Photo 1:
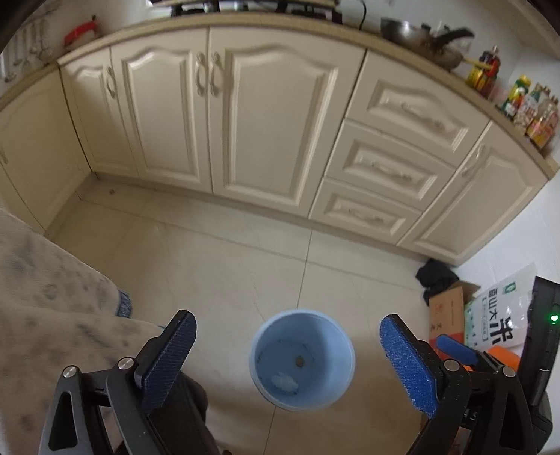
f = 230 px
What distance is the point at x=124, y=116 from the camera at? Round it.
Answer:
67 cm.
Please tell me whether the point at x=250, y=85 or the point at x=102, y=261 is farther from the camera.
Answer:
The point at x=102, y=261.
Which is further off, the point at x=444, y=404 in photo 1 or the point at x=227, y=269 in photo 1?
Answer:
The point at x=227, y=269 in photo 1.
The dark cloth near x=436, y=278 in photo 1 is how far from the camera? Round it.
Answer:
87 cm.
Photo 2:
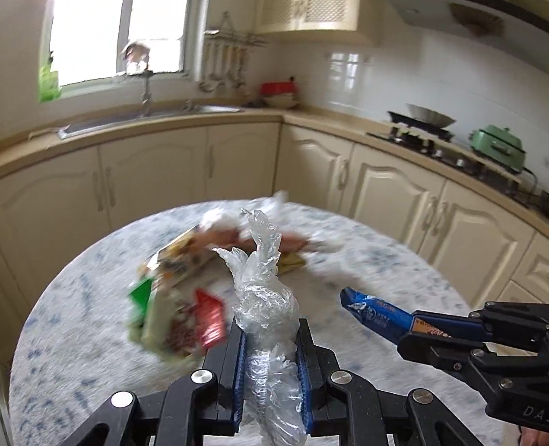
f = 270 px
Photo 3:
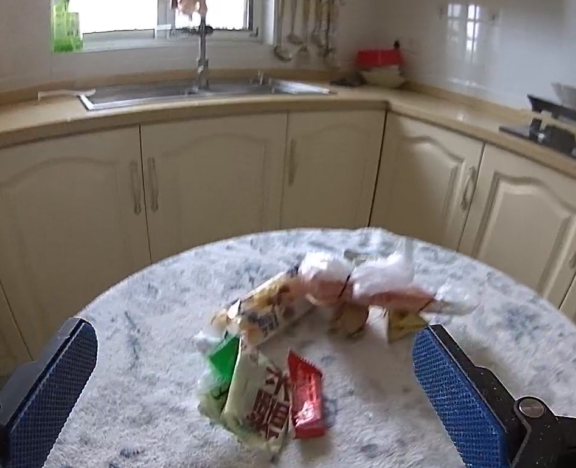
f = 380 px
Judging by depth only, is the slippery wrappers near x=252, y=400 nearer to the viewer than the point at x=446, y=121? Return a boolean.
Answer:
True
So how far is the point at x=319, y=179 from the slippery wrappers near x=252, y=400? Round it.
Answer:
110 cm.
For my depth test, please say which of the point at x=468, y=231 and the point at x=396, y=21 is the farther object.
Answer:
The point at x=396, y=21.
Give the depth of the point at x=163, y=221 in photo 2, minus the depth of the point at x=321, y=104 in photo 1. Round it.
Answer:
-12 cm.
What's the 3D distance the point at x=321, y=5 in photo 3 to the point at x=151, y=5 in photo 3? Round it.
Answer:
80 cm.
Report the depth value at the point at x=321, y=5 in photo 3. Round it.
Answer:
160 cm.
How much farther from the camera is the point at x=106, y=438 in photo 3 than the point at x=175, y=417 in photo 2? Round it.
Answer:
14 cm.
